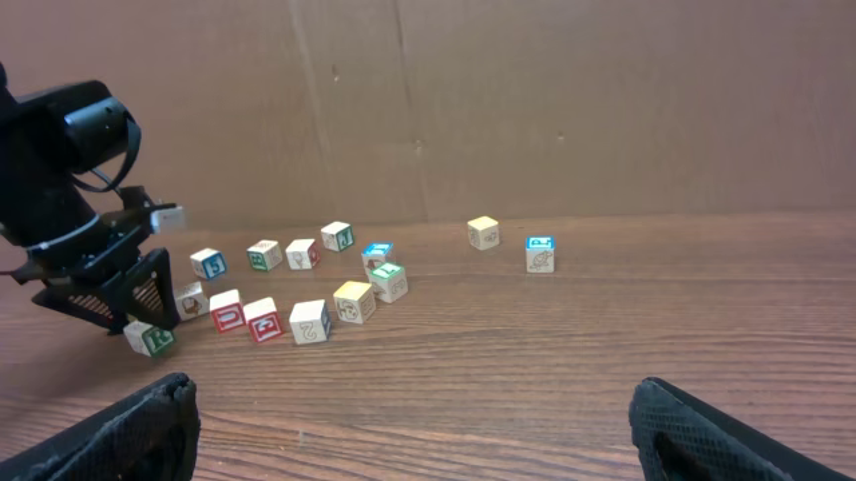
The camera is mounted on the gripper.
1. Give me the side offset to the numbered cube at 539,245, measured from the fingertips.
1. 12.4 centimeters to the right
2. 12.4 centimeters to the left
1. 12.4 centimeters to the right
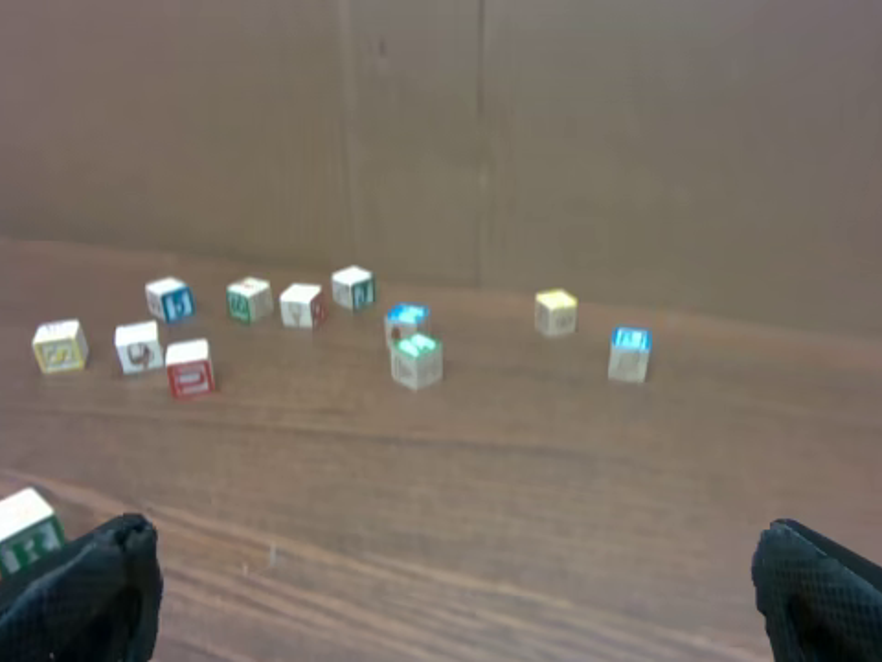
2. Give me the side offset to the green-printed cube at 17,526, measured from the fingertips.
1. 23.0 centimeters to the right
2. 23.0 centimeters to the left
2. 23.0 centimeters to the left
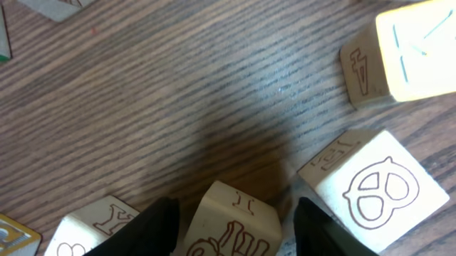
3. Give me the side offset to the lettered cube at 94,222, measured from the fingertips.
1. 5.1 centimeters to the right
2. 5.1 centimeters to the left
2. 5.1 centimeters to the left
